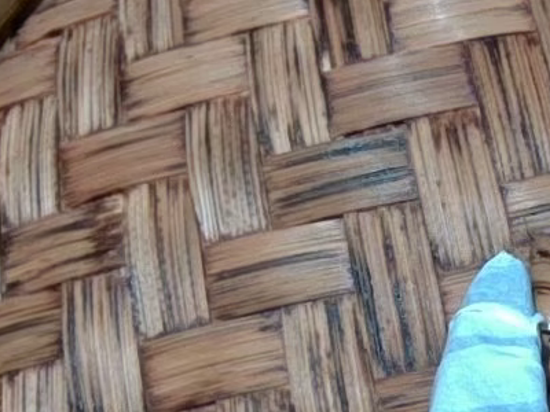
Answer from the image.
Could you figure out which of the spot at pixel x=201, y=359 and the spot at pixel x=63, y=132 is farther away? It would be the spot at pixel x=63, y=132.
how far away is the spot at pixel x=406, y=180 from the camera in this shot
Round it. The depth is 16 cm.
whether the spot at pixel x=446, y=238 is farther from the viewer than the spot at pixel x=157, y=76 no
I'd like the distance from the camera to the spot at pixel x=227, y=113. Round it. It's 18 cm away.
What is the Euclidean distance between the spot at pixel x=406, y=180 and the spot at pixel x=227, y=113? Round it. About 4 cm apart.
The spot at pixel x=116, y=224 is how far from the camera? Round it. 17 cm or so.
Could you tell me how far apart the spot at pixel x=157, y=76 and the spot at pixel x=201, y=359 really are? Round it. Around 6 cm, point to point.
